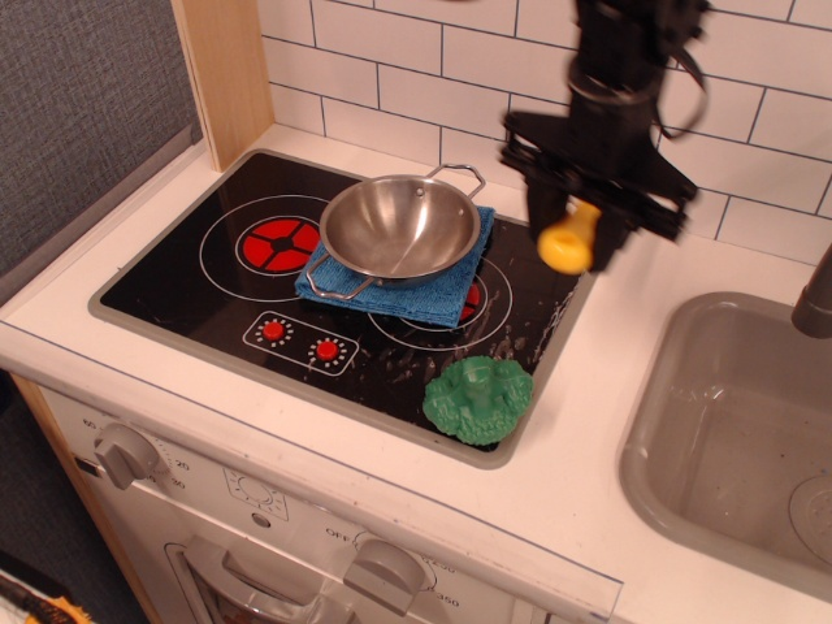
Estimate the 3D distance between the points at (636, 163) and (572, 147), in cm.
3.2
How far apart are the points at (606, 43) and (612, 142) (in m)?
0.048
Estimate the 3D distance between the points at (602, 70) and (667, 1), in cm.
4.5
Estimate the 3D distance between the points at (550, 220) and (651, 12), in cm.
13.3
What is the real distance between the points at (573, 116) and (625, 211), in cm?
5.3
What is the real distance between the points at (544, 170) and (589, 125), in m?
0.042
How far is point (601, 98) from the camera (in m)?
0.339
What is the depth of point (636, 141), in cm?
38.4
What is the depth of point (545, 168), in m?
0.399
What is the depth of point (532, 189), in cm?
40.7
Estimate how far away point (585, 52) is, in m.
0.340
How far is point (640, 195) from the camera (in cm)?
38.1
